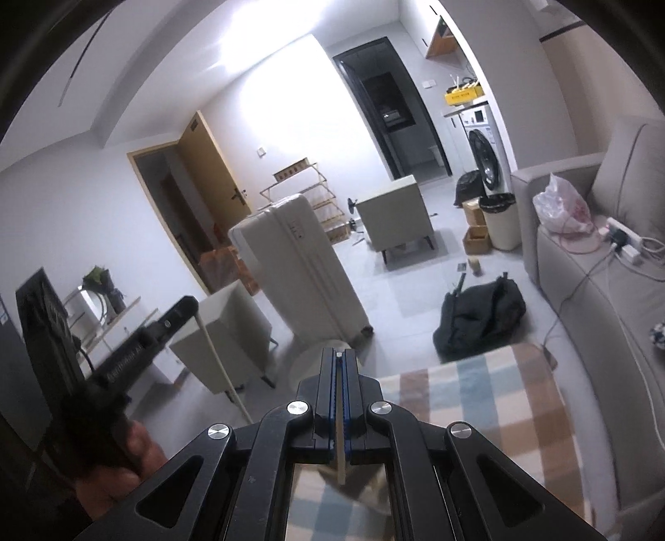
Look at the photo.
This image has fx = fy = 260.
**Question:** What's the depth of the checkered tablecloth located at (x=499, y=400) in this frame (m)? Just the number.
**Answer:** 0.338

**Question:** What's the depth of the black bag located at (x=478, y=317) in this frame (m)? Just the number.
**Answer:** 0.849

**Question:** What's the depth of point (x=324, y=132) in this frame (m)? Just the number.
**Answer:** 2.398

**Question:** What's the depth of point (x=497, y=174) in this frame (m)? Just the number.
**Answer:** 1.350

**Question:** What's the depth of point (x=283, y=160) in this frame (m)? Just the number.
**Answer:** 2.610

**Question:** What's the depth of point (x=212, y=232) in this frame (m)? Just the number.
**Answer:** 3.271

